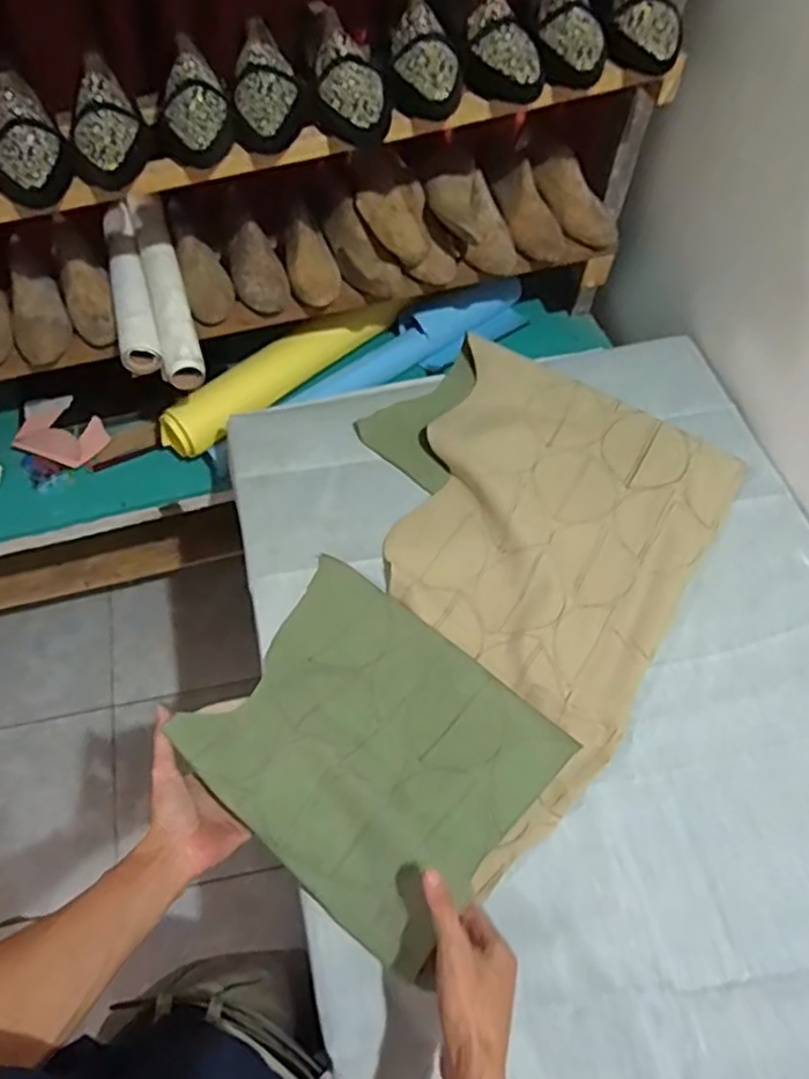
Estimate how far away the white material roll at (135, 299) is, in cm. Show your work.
Edges: (111, 207), (144, 376)
Actual size ≈ 24.6 cm
Size in pixels = √((144 - 111)² + (376 - 207)²) = 172 px
Focal length ≈ 700 px
Distance = focal length × actual size / size in pixels = 700 × 24.6 / 172 = 100.1 cm
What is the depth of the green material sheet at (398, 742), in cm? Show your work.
Edges: (166, 727), (433, 943)
Actual size ≈ 35.0 cm
Size in pixels = √((433 - 166)² + (943 - 727)²) = 343 px
Distance = focal length × actual size / size in pixels = 700 × 35.0 / 343 = 71.4 cm
